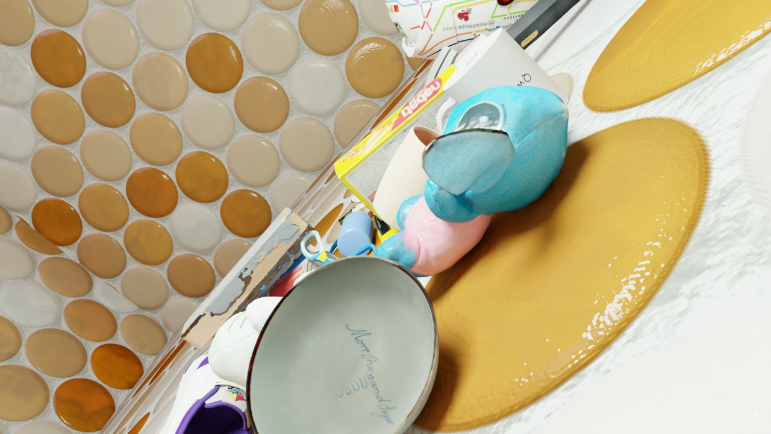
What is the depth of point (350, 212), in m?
1.00
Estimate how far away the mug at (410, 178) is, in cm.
64.0
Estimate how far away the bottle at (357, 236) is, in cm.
82.3
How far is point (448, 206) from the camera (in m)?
0.40
